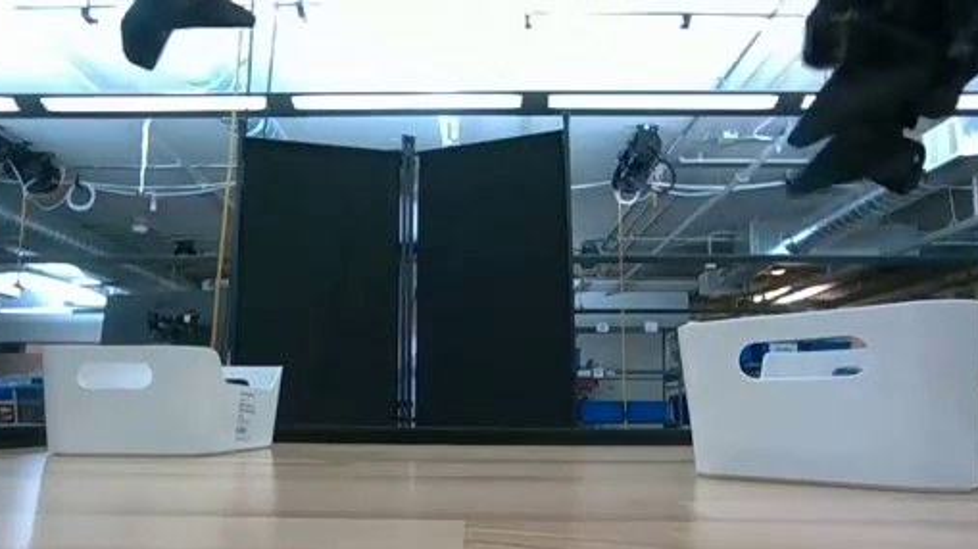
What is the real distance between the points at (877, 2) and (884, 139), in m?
0.086
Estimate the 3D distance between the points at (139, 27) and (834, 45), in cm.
54.4
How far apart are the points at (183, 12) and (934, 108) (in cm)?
54.7
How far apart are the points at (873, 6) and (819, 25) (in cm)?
3.3
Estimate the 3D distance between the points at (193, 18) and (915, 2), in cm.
49.4
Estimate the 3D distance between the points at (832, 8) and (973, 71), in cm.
9.2
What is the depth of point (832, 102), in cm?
37.3
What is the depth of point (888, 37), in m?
0.354
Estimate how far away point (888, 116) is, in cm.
41.9
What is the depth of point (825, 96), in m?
0.376
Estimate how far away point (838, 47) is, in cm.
43.3
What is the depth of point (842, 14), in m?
0.409
